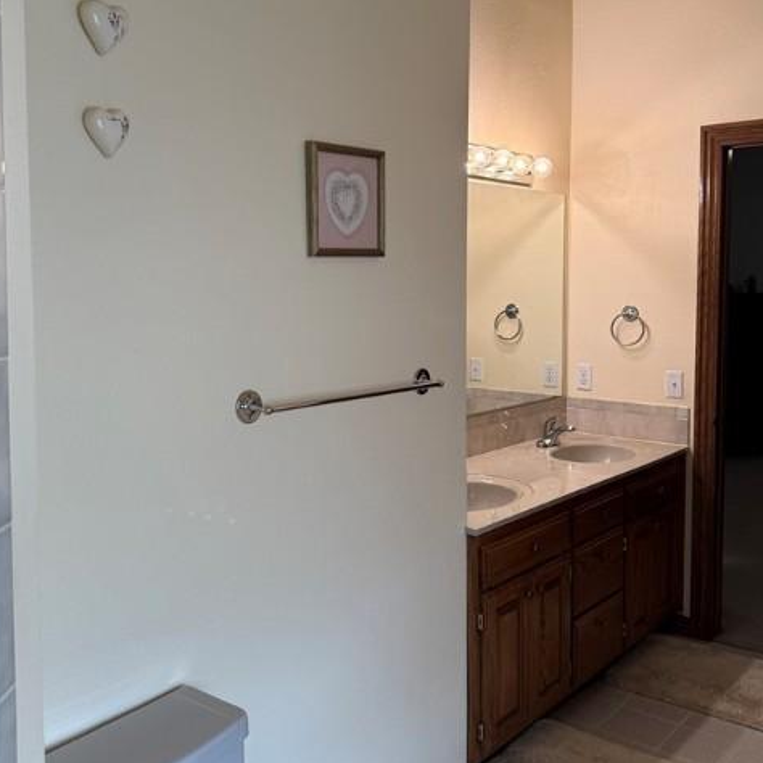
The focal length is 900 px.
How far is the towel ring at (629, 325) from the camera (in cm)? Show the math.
Endpoints: (629, 305), (629, 350)
Real size ≈ 19.3 cm
Size in the image = 350 − 305 = 45 px
Depth = focal length × real size / size in the image = 900 × 19.3 / 45 = 386.0 cm
